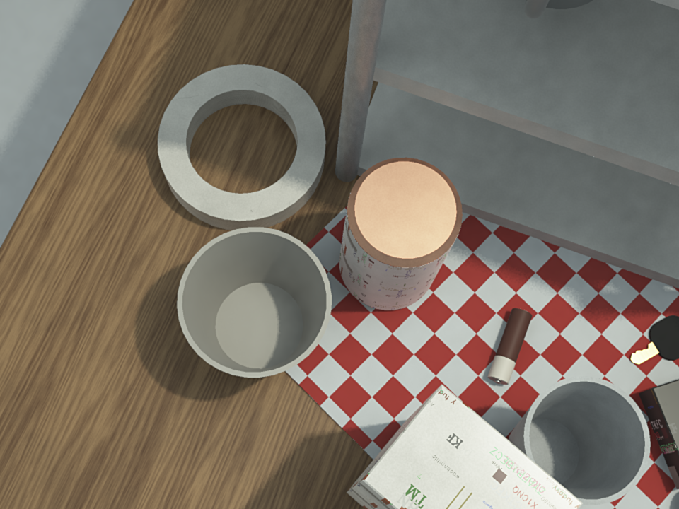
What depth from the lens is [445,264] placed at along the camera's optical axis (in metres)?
0.684

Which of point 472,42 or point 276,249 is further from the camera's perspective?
point 276,249

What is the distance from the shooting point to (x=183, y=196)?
0.667 metres

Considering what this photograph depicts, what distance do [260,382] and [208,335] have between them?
0.051 meters

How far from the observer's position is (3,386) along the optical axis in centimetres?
65.2

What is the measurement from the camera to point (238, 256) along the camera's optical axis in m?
0.629

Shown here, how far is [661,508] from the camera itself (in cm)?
64.6

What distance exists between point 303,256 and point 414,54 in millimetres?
145

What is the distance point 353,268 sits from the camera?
2.022ft

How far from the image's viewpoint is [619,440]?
23.19 inches

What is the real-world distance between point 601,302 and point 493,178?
4.44 inches

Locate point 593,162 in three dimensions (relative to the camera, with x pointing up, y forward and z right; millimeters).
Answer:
(64, 691, 176)

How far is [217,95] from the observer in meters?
0.687

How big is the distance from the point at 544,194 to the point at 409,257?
0.167 m

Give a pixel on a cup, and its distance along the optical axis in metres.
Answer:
(586, 438), 0.635 metres

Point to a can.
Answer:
[397, 232]

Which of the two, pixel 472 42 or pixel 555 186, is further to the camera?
pixel 555 186

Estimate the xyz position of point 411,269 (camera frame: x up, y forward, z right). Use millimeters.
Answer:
(-9, 565, 41)
